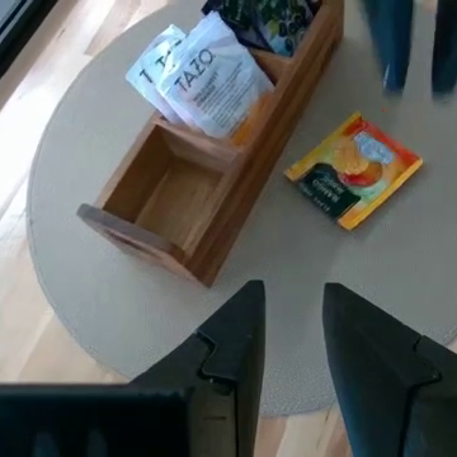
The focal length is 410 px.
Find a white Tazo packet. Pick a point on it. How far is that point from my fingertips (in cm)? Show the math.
Where the fingertips would meet: pixel (301, 304), depth ≈ 11.0 cm
White Tazo packet: pixel (213, 84), depth ≈ 27.1 cm
Ahead = object depth - fingertip depth = 27.1 - 11.0 = 16.1 cm
Right of the fingertips ≈ -4.3 cm
Down from the fingertips ≈ -11.7 cm
Total distance = sqrt(ahead^2 + right^2 + down^2) = sqrt(16.1^2 + (-4.3)^2 + (-11.7)^2) = 20.4 cm
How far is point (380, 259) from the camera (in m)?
0.268
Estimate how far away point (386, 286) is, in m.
0.260
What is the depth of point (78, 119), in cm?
35.8
